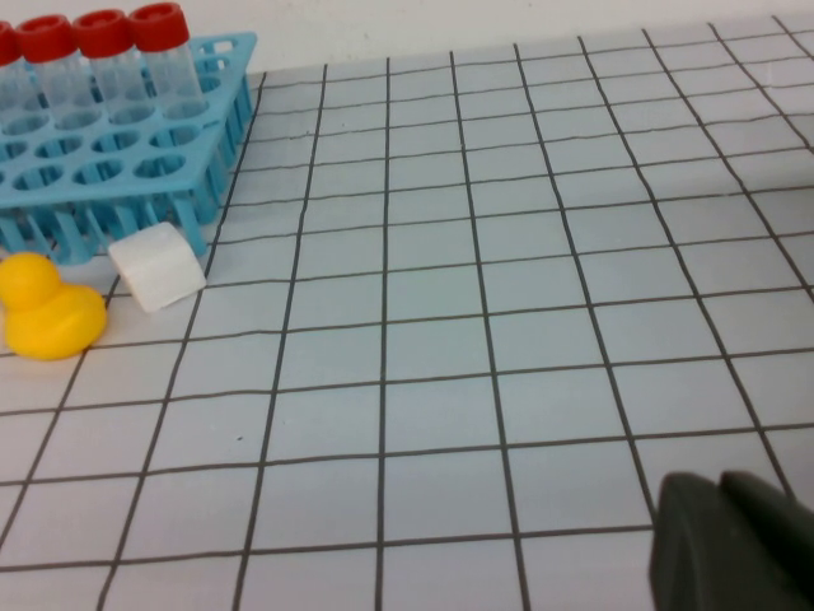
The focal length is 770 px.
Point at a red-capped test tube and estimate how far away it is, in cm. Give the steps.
Position in the image: (103, 37)
Edges: (93, 73), (137, 59)
Span in pixels = √((137 − 93)² + (73 − 59)²) = 46 px
Actual span ≈ 2.3 cm
Depth = focal length × actual span ÷ span in pixels = 770 × 2.3 ÷ 46 = 38.5 cm
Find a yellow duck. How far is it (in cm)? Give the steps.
Position in the image: (55, 318)
Edges: (53, 265), (53, 359)
Span in pixels = 359 − 265 = 94 px
Actual span ≈ 4.2 cm
Depth = focal length × actual span ÷ span in pixels = 770 × 4.2 ÷ 94 = 34.4 cm
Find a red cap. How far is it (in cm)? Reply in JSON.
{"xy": [159, 28], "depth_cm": 38.1}
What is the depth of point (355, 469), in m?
0.291
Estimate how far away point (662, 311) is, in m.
0.339
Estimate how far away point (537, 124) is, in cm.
47.2
